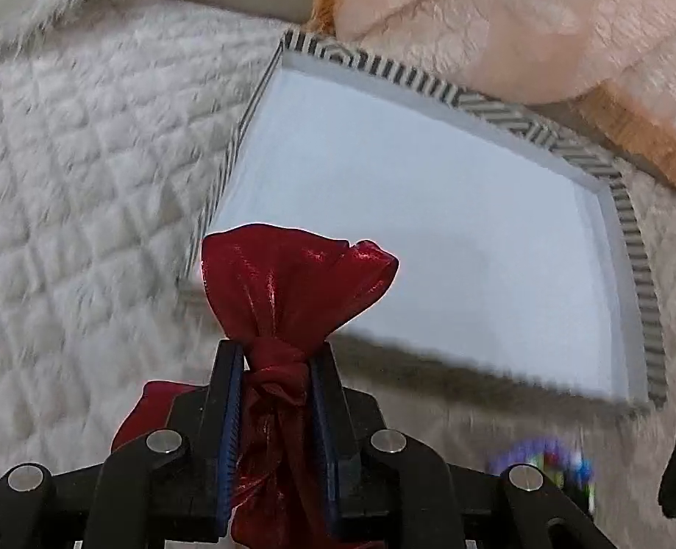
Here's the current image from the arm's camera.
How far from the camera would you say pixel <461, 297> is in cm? 28 cm.
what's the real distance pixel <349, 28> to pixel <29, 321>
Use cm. 36 cm.
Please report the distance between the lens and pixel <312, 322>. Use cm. 12 cm.
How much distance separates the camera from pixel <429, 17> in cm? 37 cm.
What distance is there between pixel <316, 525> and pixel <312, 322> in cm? 5 cm.
